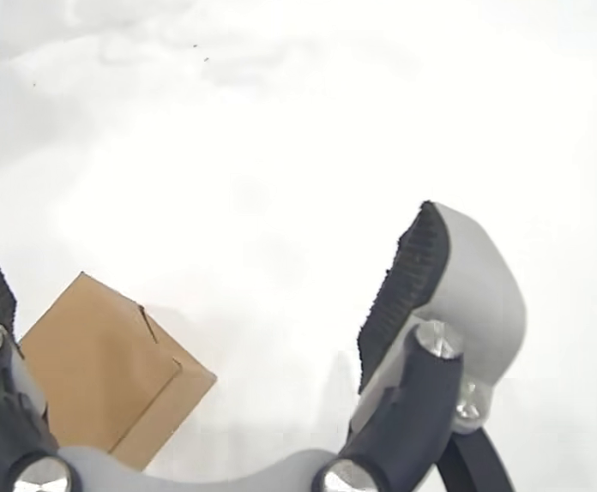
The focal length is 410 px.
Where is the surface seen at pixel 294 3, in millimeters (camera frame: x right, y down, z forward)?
(-3, -233, 378)

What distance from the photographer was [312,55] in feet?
1.164

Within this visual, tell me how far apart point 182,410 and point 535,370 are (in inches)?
8.18

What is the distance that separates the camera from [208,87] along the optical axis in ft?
1.149

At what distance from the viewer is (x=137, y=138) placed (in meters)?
0.336

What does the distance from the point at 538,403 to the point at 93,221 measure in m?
0.325

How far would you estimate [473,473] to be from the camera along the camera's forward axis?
82 mm

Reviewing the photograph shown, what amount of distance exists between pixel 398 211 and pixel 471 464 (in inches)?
9.13

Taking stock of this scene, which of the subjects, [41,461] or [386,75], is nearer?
[41,461]

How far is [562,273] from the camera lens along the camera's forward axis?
0.284m

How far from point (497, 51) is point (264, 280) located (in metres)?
0.264

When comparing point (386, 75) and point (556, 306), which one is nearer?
point (556, 306)

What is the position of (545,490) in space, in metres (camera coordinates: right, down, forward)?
(0.130, 0.130, 0.245)

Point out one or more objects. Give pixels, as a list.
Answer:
- carton (106,366)

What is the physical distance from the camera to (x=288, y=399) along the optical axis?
263 millimetres

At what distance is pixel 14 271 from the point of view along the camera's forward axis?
0.983 feet

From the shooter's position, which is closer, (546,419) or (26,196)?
(546,419)

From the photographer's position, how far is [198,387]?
244 mm
